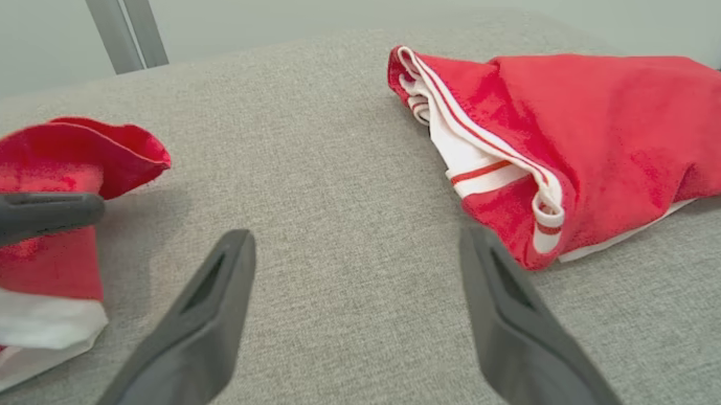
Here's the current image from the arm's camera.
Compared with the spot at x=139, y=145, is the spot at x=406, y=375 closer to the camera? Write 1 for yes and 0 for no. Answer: 1
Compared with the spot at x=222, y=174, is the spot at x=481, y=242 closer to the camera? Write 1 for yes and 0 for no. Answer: 1
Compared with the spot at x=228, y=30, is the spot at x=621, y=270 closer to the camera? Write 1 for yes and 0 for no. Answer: 1
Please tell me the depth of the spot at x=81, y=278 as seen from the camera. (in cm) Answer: 19.7cm
